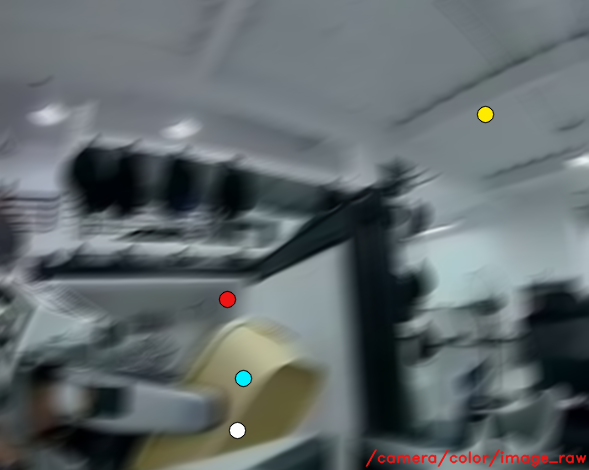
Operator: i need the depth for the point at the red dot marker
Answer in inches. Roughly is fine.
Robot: Around 30 inches.
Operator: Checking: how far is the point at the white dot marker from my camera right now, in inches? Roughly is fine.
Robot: The camera is 6 inches from the point at the white dot marker.
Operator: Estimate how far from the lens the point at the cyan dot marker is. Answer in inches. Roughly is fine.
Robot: That's 7 inches.
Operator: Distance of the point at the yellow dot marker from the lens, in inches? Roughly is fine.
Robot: Estimated at 103 inches.
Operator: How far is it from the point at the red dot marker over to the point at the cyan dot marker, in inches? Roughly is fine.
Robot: Straight line: 24 inches.
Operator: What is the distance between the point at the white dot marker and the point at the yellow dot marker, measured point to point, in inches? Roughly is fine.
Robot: Around 133 inches.
